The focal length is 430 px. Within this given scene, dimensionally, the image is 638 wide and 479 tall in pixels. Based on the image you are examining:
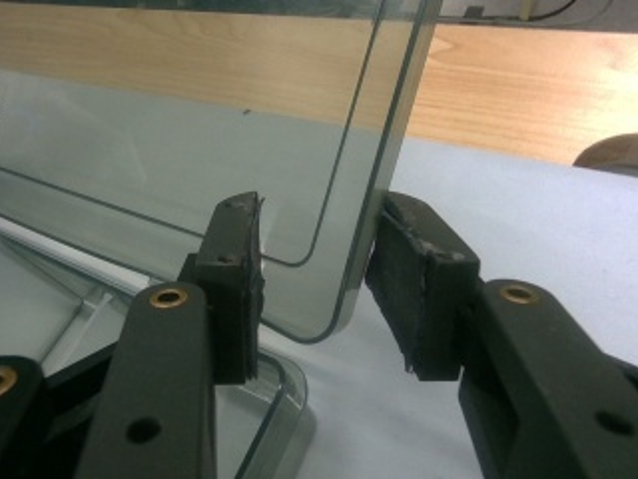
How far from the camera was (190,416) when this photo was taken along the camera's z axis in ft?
0.16

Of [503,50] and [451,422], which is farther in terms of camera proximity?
[503,50]

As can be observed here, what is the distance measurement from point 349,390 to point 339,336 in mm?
16

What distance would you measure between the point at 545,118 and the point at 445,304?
13.9 centimetres

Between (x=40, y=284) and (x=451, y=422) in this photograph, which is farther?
(x=40, y=284)

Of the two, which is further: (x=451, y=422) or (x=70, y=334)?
(x=70, y=334)

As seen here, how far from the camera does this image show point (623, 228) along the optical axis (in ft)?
0.43

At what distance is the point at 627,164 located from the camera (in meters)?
0.17

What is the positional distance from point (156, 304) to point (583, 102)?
0.19 meters

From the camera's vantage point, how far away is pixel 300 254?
106 mm

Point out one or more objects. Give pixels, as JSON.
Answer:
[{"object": "lid", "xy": [166, 120]}]

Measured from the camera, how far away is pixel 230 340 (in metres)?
0.08

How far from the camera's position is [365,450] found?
0.11 metres

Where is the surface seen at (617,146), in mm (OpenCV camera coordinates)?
(111, -35, 171)

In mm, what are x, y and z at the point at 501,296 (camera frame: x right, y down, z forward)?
(31, 10, 77)

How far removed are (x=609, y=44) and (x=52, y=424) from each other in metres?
0.24

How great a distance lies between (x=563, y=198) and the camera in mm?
139

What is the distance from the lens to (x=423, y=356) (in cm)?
8.3
